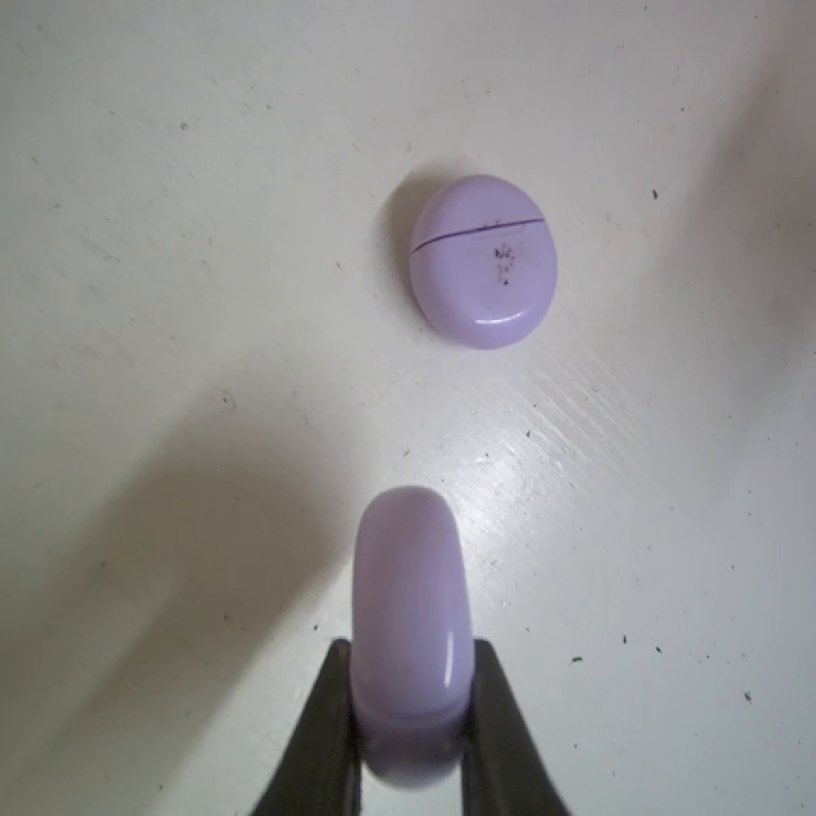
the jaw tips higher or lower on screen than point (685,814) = higher
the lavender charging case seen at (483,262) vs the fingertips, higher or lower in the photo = higher
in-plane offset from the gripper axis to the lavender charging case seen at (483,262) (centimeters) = 2 to the right, 6 up
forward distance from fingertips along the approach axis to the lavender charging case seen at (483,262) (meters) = 0.07
